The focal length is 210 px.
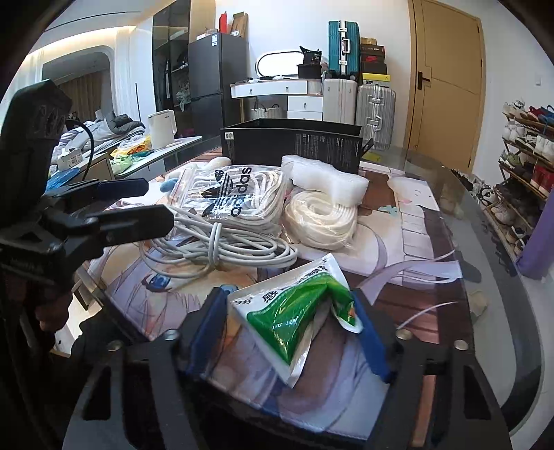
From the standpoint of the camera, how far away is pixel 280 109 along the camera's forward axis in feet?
7.336

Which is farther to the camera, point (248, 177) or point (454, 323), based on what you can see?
point (248, 177)

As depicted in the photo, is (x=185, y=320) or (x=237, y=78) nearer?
(x=185, y=320)

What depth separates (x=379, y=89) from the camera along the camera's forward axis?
1533 millimetres

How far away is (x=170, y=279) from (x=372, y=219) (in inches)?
8.52

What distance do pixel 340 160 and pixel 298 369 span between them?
219 millimetres

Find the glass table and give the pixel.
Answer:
(485,242)

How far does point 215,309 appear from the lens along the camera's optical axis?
3.70 inches

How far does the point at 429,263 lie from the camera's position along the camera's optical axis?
0.566 ft

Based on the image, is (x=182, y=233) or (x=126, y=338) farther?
(x=182, y=233)

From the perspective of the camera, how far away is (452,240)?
0.203m

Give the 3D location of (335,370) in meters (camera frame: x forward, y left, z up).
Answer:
(0.105, -0.029, -0.076)

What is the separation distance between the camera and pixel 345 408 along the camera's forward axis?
0.281ft

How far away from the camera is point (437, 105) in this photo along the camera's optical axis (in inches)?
63.33

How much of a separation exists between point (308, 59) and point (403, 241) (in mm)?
2415

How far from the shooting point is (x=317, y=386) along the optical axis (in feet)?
0.321

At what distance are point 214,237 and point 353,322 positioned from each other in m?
0.111

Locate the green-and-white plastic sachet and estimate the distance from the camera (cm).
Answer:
[294,312], 11.2 cm

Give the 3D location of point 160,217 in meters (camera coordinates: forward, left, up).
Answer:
(0.098, 0.067, 0.012)
